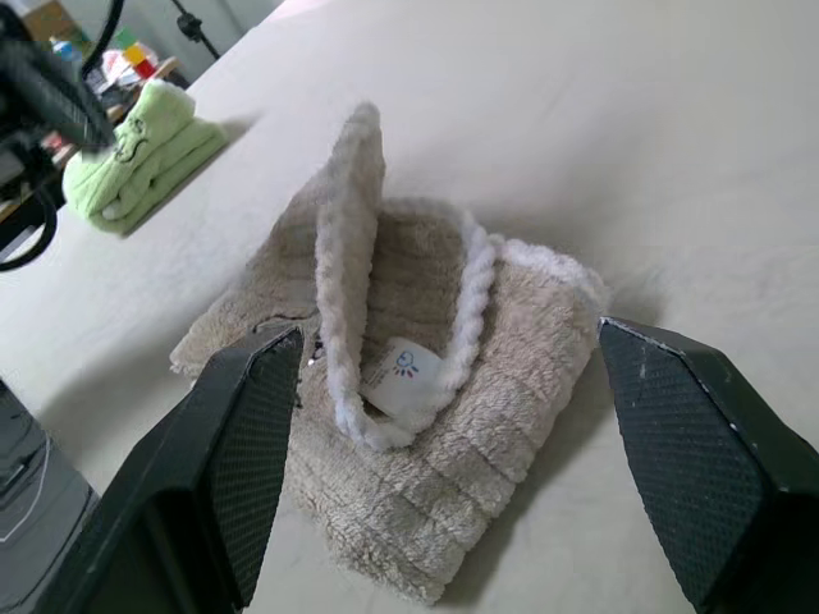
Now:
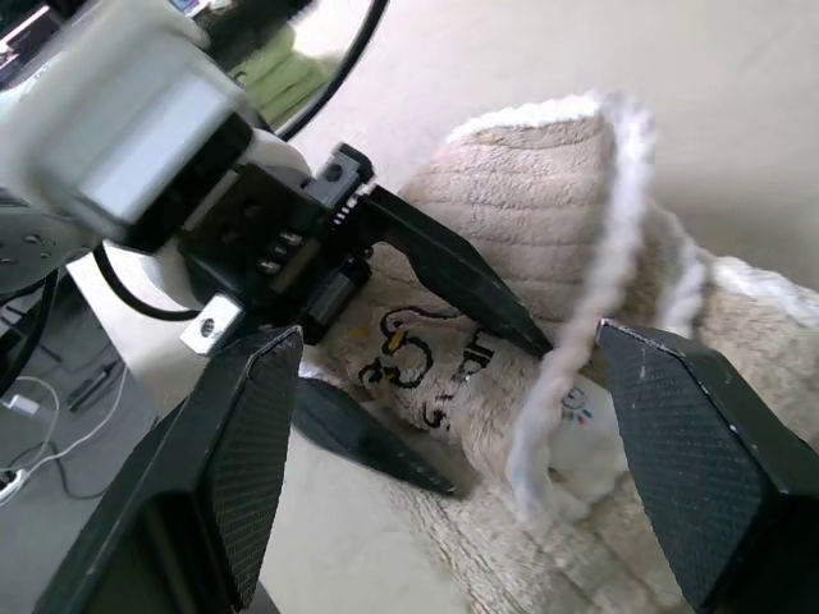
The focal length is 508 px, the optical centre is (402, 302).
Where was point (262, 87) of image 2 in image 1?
[166, 152]
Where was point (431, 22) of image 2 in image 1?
[318, 85]
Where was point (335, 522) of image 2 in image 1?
hidden
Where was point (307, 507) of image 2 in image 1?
hidden
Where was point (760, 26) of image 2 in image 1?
[565, 75]
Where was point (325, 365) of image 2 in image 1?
hidden
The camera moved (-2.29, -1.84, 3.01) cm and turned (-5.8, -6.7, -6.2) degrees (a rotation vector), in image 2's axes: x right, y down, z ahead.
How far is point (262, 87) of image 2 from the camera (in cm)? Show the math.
Same point in image 1: (166, 152)
Lens distortion: small
With the camera's turn undone = (166, 152) rotated by (5.8, 6.7, 6.2) degrees = (247, 81)
Parallax in x = 247 - 262 = -15 px
Pixels from centre = 247 - 402 = -155 px
Depth = (focal length * move right - pixels from centre * move ahead) / parallax = (508 * (-2.29) - (-155) * 3.01) / (-15) = (-1163.32 - (-466.55)) / (-15) = -696.77 / (-15) = 46.5 cm
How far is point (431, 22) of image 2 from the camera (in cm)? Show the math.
Same point in image 1: (318, 85)
Lens distortion: small
With the camera's turn undone = (318, 85) rotated by (5.8, 6.7, 6.2) degrees = (403, 19)
Parallax in x = 403 - 431 = -28 px
Pixels from centre = 403 - 402 = 1 px
Depth = (focal length * move right - pixels from centre * move ahead) / parallax = (508 * (-2.29) - 1 * 3.01) / (-28) = (-1163.32 - 3.01) / (-28) = -1166.33 / (-28) = 41.7 cm
